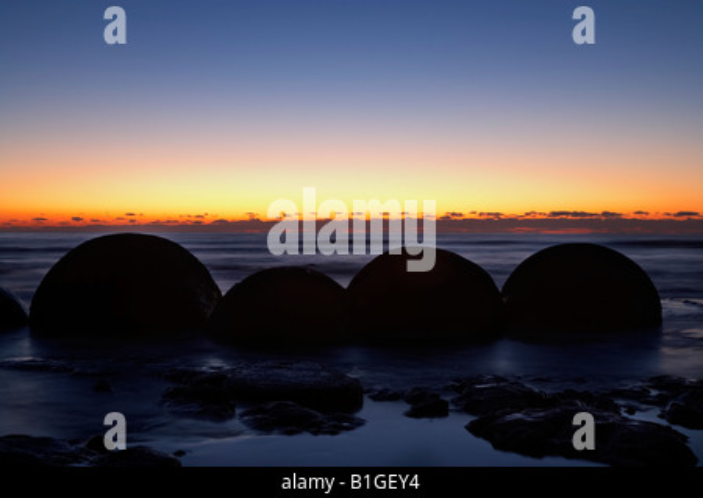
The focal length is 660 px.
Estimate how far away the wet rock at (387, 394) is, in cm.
627.0
